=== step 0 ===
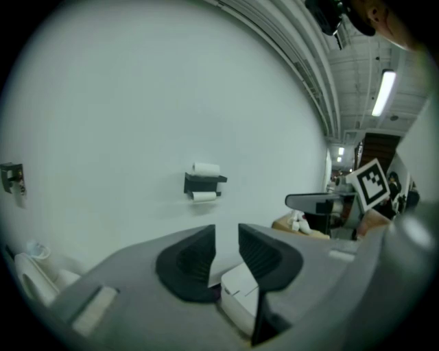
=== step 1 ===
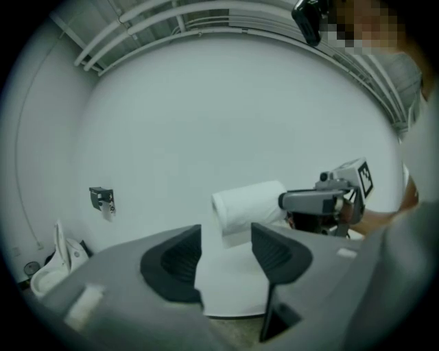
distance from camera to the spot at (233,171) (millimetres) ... 446
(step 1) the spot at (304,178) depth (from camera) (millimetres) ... 428
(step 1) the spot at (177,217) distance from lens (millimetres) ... 445
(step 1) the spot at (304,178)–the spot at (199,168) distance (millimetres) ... 503
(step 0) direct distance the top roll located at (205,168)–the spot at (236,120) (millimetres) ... 344
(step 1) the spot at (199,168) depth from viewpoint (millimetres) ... 453
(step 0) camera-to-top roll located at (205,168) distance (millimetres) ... 384
